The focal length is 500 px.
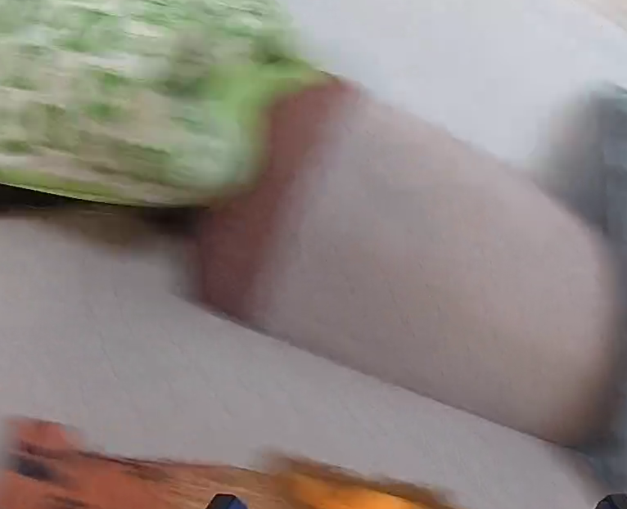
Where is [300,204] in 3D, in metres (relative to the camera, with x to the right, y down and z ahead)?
(-0.014, -0.051, 0.512)

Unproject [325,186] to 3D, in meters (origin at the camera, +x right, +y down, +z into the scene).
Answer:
(0.011, -0.069, 0.515)

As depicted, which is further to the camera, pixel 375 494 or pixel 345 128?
pixel 345 128

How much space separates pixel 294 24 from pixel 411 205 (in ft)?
1.330

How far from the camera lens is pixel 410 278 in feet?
1.693

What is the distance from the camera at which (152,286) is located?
18.68 inches

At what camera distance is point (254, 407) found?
1.283 feet

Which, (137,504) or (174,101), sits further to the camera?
(174,101)

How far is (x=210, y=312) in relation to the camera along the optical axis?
1.584ft

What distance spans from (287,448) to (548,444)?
33.2 cm

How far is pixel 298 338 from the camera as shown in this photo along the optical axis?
1.752ft

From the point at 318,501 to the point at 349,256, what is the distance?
265 millimetres

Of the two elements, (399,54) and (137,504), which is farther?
(399,54)

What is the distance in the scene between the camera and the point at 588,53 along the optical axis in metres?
0.673

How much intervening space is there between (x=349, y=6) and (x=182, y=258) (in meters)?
0.462

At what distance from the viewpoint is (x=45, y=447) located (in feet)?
0.830

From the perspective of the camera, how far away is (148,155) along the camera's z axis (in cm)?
38.8

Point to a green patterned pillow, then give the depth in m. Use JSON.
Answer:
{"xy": [51, 73], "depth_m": 0.365}
